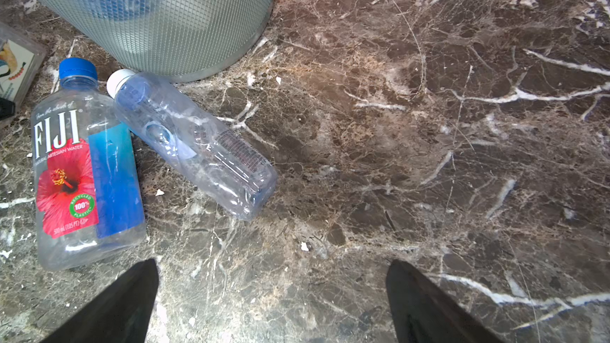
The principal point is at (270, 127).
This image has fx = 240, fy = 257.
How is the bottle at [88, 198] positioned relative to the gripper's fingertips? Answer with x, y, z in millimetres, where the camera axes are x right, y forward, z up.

[-135, 83, 9]

